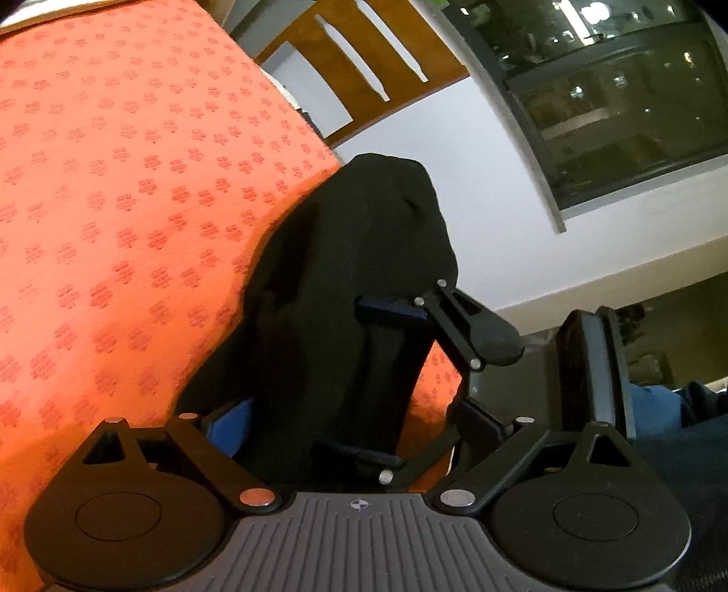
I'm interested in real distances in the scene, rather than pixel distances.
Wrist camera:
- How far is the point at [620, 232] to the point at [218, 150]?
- 199 cm
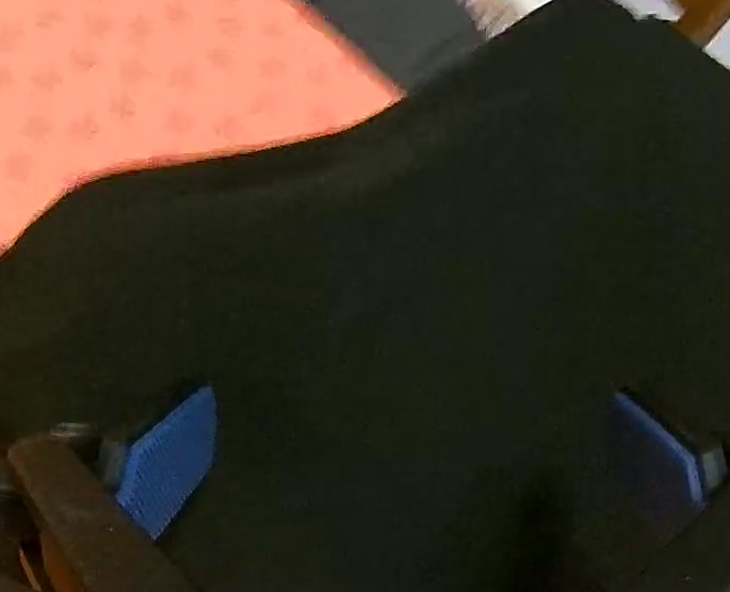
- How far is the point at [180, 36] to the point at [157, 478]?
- 23 cm
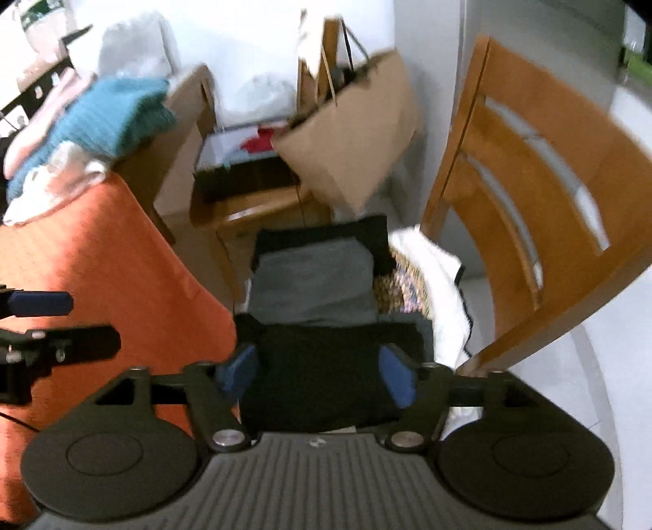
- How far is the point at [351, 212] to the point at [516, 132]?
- 43 cm
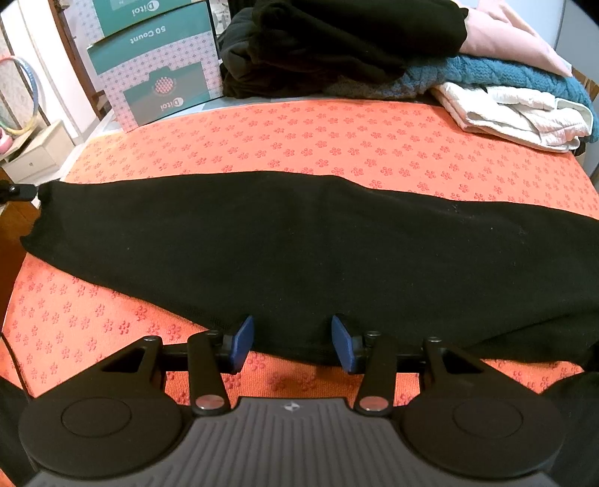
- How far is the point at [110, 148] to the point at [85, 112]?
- 269 cm
